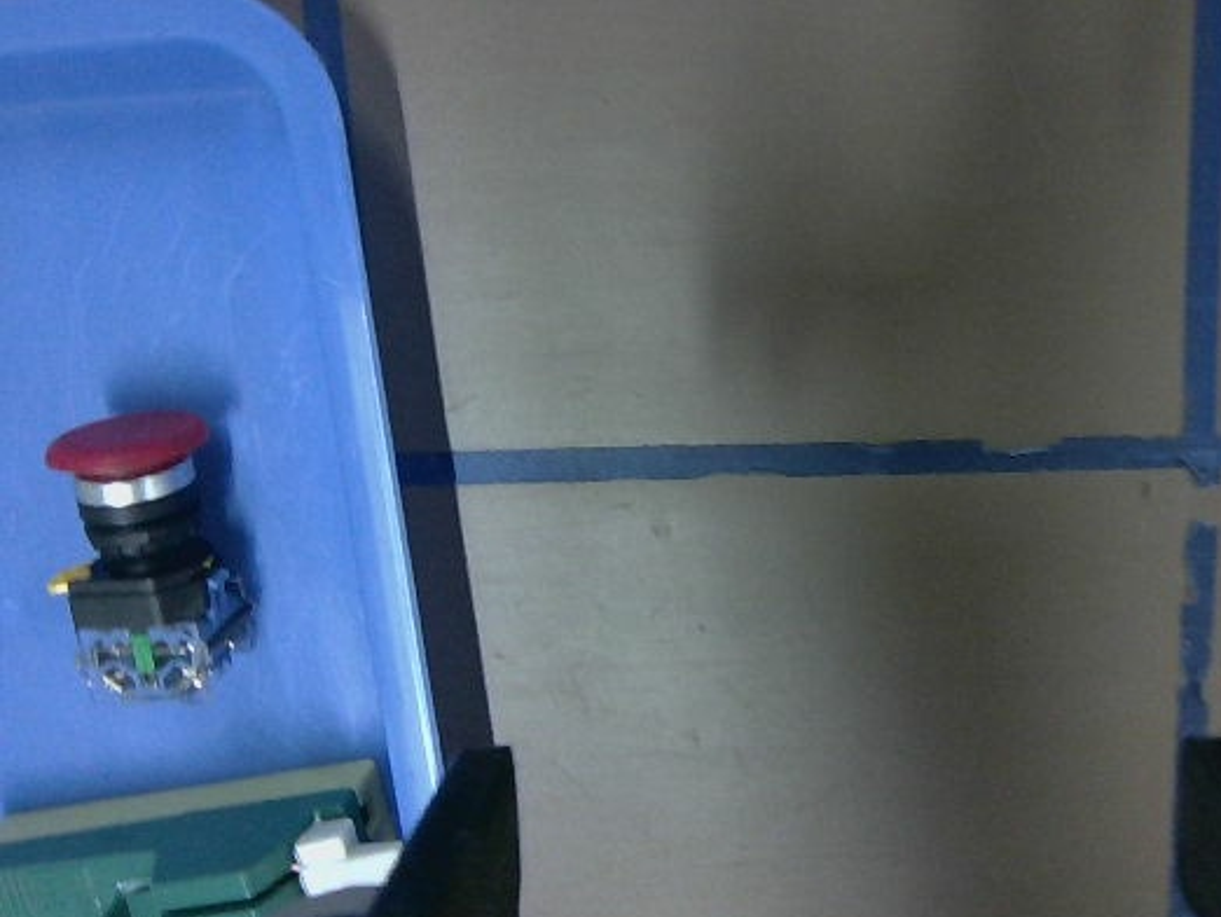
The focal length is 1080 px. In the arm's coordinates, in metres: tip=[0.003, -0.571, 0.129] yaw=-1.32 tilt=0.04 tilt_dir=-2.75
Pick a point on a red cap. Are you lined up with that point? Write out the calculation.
Red cap: pixel (122, 447)
Where the gripper would land: (798, 490)
Error right in the picture ≈ -0.175 m
Error up in the picture ≈ 0.024 m
Picture right, in the arm's axes = (cos(yaw), sin(yaw)) = (cos(-1.32), sin(-1.32)) = (0.248, -0.969)
Picture up, in the arm's axes = (-sin(yaw), cos(yaw)) = (0.969, 0.248)
Move = error right × picture right + error up × picture up = -0.175 × (0.248, -0.969) + 0.024 × (0.969, 0.248) = (-0.020, 0.176) m
Target = tip + move = (0.003, -0.571) + (-0.020, 0.176) = (-0.017, -0.395) m
Distance to move = √((-0.020)² + 0.176²) = 0.177 m
Lined up (within 0.02 m)? 0.177 ≥ 0.02, so no
